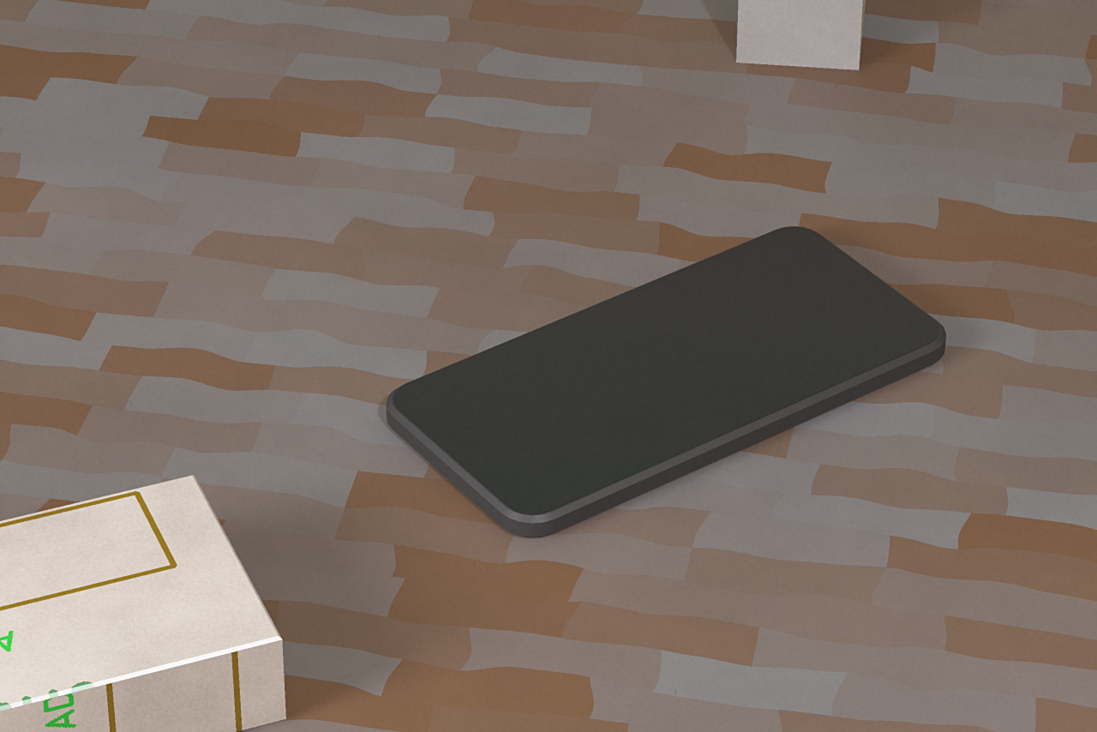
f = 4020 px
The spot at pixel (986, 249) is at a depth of 124 cm.
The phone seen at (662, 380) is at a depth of 117 cm.
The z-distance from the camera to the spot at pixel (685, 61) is 133 cm.
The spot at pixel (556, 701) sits 107 cm from the camera.
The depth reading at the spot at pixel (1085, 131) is 129 cm.
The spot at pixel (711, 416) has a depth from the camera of 116 cm.
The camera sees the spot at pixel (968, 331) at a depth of 120 cm.
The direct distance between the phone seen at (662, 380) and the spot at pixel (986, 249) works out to 13 cm.
